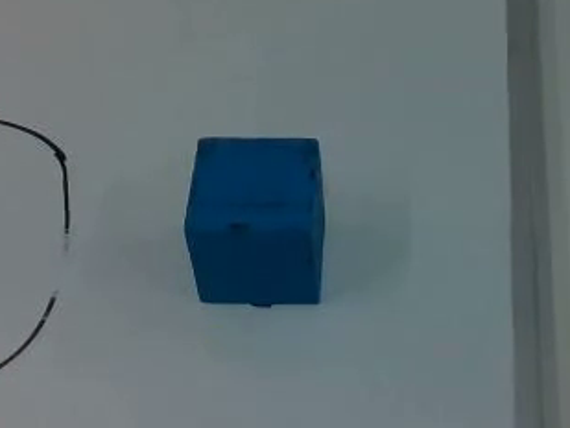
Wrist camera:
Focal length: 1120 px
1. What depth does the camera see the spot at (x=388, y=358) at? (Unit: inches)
about 17 in
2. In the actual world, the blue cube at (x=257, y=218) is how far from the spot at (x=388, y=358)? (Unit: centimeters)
about 8 cm
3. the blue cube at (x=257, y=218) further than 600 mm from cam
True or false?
false
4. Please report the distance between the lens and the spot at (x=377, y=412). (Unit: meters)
about 0.43 m
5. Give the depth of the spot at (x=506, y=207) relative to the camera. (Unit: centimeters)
about 49 cm
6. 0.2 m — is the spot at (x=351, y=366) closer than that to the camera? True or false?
false
